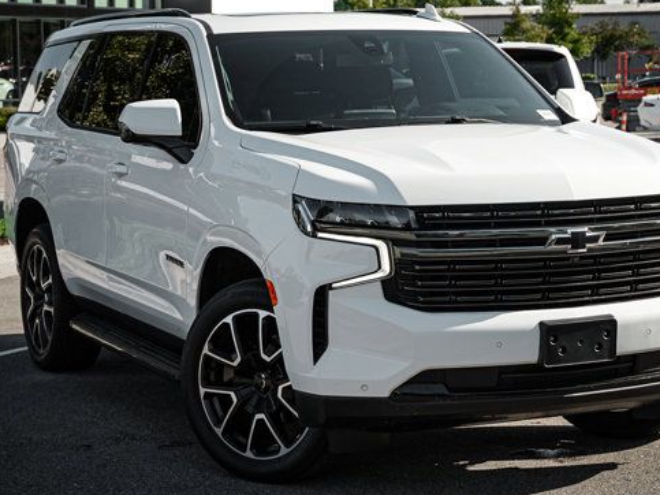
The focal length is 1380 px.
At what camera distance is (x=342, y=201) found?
5.17 meters

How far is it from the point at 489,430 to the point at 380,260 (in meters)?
1.74

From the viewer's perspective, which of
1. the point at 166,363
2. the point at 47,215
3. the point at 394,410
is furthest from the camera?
the point at 47,215

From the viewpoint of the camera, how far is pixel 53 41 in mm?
8747

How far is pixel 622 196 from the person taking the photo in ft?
17.3

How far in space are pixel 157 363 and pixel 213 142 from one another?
1.11 metres

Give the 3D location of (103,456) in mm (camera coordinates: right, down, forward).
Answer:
(-1012, 930, 6205)

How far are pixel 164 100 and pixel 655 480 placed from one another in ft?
8.99

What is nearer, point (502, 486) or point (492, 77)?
point (502, 486)

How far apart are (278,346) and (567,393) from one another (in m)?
1.18

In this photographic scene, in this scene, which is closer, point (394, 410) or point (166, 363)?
point (394, 410)

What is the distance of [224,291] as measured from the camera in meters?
5.73

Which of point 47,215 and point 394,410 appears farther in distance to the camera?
point 47,215

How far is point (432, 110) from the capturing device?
6.59 metres

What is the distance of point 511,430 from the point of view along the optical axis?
651 cm

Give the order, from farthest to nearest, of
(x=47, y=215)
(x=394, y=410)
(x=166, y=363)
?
(x=47, y=215)
(x=166, y=363)
(x=394, y=410)

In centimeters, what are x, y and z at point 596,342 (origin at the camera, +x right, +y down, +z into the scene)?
(101, 36, 520)

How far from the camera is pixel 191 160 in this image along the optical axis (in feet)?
20.4

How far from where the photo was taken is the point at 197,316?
593 centimetres

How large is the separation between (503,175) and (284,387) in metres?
1.24

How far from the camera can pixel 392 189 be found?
5125 millimetres

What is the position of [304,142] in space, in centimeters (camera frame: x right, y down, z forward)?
(-11, -43, 573)

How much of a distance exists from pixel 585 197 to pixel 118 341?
9.20 ft
